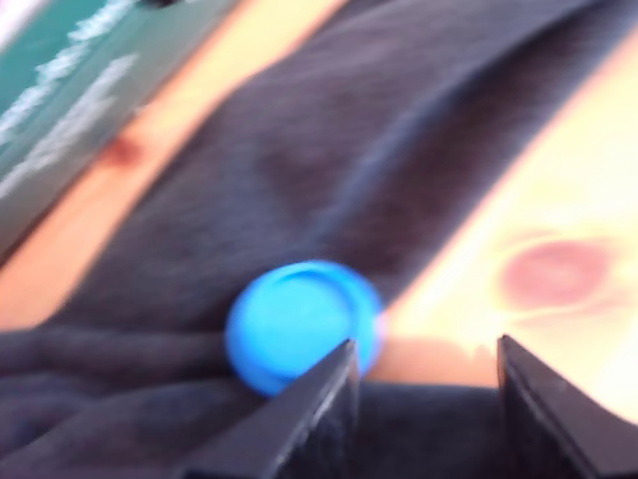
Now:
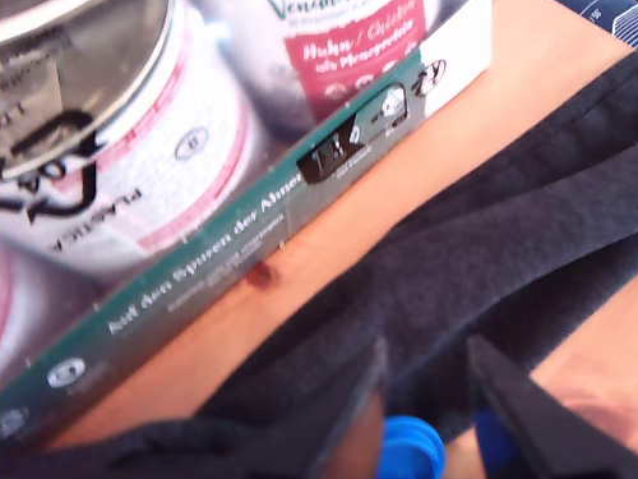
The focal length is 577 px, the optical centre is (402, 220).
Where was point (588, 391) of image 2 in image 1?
[549, 225]
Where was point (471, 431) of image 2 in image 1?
[404, 297]
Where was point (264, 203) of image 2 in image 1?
[74, 38]
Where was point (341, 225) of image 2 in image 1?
[214, 73]
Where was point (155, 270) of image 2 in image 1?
out of view
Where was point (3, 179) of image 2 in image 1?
out of view
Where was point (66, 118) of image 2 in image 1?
out of view
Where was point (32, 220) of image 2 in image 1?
out of view
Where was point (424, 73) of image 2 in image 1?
out of view
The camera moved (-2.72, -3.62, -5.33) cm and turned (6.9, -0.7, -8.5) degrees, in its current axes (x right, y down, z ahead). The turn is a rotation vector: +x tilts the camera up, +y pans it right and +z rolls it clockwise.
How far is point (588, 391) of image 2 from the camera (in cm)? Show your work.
In image 1: (549, 225)
Lens distortion: small
Corrected for the turn = (549, 225) rotated by (-6.9, 0.7, 8.5) degrees = (551, 317)
Disparity in y = 317 - 391 = -74 px
Pixels from centre = 317 - 220 = 97 px
Depth = (focal length * move down - pixels from centre * move ahead) / disparity = (577 * (-3.62) - 97 * (-5.33)) / (-74) = (-2088.74 - (-517.01)) / (-74) = -1571.73 / (-74) = 21.2 cm
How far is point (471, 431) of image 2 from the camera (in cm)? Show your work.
In image 1: (404, 297)
Lens distortion: small
Corrected for the turn = (404, 297) rotated by (-6.9, 0.7, 8.5) degrees = (394, 369)
Disparity in x = 394 - 471 = -77 px
Pixels from centre = 394 - 402 = -8 px
Depth = (focal length * move right - pixels from centre * move ahead) / disparity = (577 * (-2.72) - (-8) * (-5.33)) / (-77) = (-1569.44 - 42.64) / (-77) = -1612.08 / (-77) = 20.9 cm
